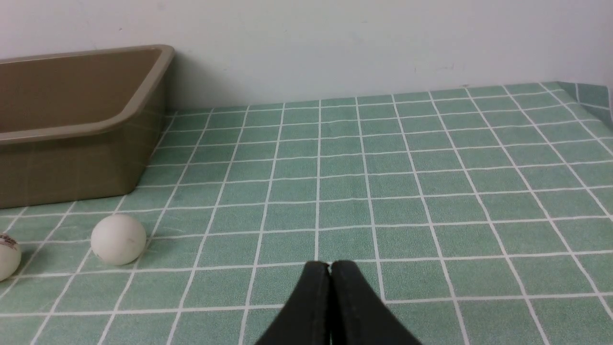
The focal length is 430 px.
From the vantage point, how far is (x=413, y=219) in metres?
0.380

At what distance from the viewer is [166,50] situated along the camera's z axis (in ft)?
1.734

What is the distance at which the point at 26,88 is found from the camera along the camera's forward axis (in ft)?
1.762

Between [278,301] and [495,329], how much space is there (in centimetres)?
14.7

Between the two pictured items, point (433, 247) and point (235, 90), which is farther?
point (235, 90)

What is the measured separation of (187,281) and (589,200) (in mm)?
349

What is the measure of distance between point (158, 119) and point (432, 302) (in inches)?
14.85

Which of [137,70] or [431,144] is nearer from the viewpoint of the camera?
[431,144]

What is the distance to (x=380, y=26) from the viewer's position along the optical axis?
545 millimetres

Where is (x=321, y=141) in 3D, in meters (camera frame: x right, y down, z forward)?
(0.006, -0.045, 0.505)

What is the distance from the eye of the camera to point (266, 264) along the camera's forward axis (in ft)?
1.141

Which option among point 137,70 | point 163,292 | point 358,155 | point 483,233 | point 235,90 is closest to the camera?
point 163,292

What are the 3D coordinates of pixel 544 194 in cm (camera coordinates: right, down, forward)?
(20.7, 1.3, 39.6)

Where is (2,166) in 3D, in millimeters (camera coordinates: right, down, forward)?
(-282, -12, 392)

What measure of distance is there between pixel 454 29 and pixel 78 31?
0.470 metres

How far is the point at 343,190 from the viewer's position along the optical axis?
422mm

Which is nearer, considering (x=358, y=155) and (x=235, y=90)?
(x=358, y=155)

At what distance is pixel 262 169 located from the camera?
464 mm

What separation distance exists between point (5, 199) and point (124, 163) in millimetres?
124

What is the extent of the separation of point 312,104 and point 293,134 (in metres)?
0.083

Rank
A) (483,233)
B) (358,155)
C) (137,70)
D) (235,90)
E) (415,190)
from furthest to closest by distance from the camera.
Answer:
(235,90) > (137,70) > (358,155) > (415,190) > (483,233)

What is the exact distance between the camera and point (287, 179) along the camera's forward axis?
0.445 meters

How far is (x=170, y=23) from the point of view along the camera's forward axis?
538mm
